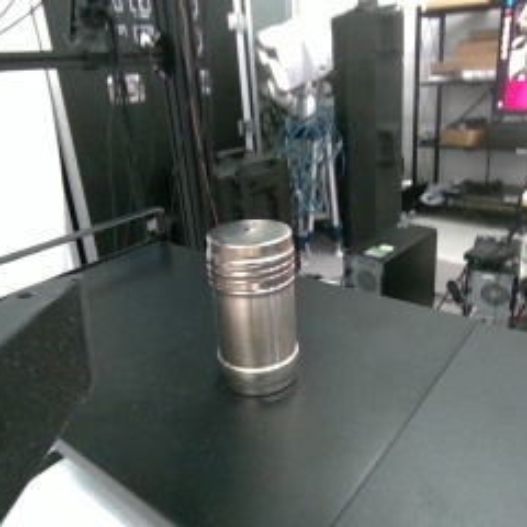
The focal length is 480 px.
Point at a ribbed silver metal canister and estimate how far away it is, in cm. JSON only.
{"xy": [251, 251], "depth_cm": 20.8}
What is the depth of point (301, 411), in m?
0.22
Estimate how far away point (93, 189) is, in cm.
191.8
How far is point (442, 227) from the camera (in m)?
2.84
